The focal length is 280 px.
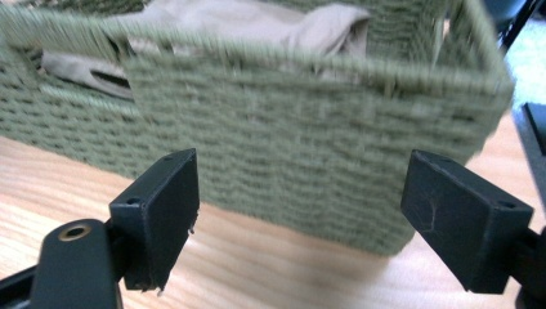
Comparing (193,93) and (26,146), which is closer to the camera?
(193,93)

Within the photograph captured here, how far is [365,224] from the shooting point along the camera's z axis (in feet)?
0.489

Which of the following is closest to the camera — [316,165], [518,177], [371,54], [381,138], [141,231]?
[141,231]

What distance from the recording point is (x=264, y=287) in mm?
159

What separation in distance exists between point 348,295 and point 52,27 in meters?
0.200

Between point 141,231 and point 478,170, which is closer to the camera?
point 141,231

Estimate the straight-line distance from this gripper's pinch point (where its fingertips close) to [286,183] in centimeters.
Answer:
3.5

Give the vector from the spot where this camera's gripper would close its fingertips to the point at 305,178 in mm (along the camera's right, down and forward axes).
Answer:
(8, 5, 26)

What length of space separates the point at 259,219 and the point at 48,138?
0.177 m

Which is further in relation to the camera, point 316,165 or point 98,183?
point 98,183

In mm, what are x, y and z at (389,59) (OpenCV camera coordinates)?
(127, -102, 302)

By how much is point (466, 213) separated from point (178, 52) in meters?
0.111

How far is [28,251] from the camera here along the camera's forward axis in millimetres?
177

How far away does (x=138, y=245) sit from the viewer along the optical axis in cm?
6.5

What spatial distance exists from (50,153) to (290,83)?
23.2cm

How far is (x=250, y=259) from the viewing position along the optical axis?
0.558 ft

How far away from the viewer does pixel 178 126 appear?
5.79 inches

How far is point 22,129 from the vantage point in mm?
221

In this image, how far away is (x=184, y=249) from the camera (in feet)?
0.575

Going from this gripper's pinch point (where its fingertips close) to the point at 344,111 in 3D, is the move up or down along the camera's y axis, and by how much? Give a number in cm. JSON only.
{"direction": "up", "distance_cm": 2.3}

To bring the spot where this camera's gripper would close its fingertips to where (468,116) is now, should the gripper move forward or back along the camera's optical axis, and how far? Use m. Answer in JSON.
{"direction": "back", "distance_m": 0.021}

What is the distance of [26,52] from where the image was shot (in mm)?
158

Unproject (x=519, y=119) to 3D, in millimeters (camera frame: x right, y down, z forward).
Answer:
(985, -140, 1108)

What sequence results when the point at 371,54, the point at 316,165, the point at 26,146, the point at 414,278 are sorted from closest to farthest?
the point at 316,165, the point at 414,278, the point at 26,146, the point at 371,54

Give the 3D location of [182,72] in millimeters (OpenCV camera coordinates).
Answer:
(-39, -35, 119)

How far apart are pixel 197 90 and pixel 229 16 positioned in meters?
0.232

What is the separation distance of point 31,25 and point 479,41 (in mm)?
195
